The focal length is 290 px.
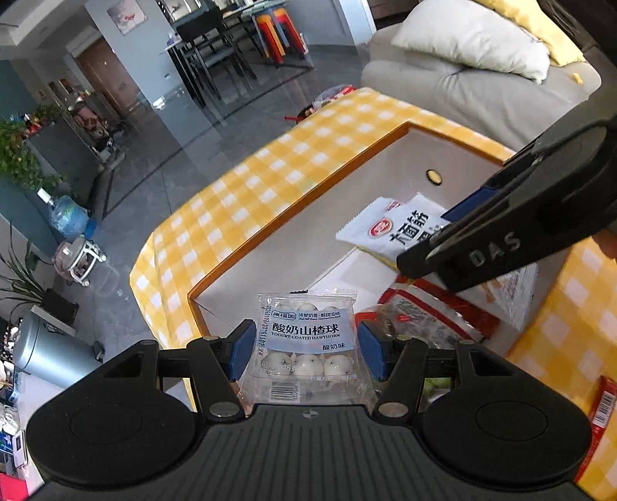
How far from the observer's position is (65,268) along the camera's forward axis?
4.061 ft

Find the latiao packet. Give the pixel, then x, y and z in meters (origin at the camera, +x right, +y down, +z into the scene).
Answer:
[390, 227], at (0.051, -0.019, 0.182)

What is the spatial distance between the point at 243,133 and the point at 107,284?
46.98 inches

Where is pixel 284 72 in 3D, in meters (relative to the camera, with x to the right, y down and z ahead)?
(-0.227, -1.605, 2.119)

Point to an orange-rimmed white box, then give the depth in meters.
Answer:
(270, 235), 0.260 meters

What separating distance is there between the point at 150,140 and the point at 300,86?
65.21 inches

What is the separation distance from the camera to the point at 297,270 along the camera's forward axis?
306 mm

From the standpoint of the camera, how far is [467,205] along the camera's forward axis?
0.164 m

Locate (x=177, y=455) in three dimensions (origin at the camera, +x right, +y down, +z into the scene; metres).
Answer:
(-0.026, 0.039, 0.042)

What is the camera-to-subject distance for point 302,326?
148 millimetres

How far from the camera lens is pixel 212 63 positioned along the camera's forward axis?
2081 mm

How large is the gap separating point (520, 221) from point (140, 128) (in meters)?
4.059

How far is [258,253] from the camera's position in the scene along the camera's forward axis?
0.859 feet

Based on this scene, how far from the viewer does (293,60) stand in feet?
7.396

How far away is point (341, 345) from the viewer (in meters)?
0.141

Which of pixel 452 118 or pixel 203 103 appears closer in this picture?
pixel 452 118

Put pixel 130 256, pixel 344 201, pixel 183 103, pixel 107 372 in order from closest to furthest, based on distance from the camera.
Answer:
1. pixel 107 372
2. pixel 344 201
3. pixel 130 256
4. pixel 183 103

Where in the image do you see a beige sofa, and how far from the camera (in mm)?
[482,77], 490 mm

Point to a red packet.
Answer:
(604, 401)

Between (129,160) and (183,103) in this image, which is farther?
(183,103)

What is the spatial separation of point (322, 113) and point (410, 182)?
334mm
